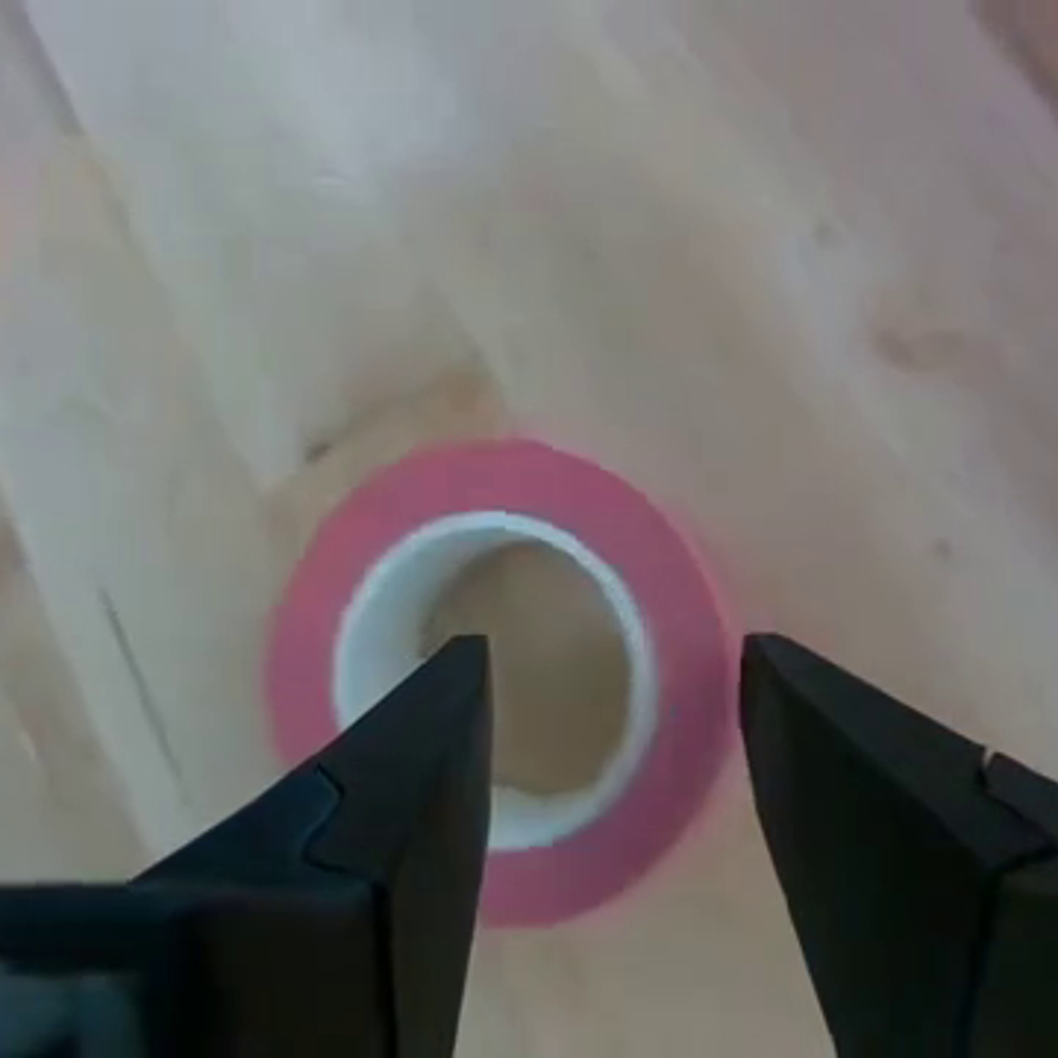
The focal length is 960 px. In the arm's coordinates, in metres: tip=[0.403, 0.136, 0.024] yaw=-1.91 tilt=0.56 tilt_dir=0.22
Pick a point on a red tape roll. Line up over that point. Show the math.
Red tape roll: at (662, 792)
Going straight down, the gripper lands at: (654, 684)
Gap right in the picture: about 0.001 m
Gap up in the picture: about -0.012 m
Picture right, in the arm's axes = (cos(yaw), sin(yaw)) = (cos(-1.91), sin(-1.91)) = (-0.333, -0.943)
Picture up, in the arm's axes = (-sin(yaw), cos(yaw)) = (0.943, -0.333)
Move = gap right * picture right + gap up * picture up = 0.001 * (-0.333, -0.943) + (-0.012) * (0.943, -0.333) = (-0.012, 0.003) m
New position = tip + move = (0.403, 0.136) + (-0.012, 0.003) = (0.391, 0.139) m
Length of the move = sqrt((-0.012)^2 + 0.003^2) = 0.012 m
Lined up already (within 0.02 m)? 0.012 < 0.02, so yes
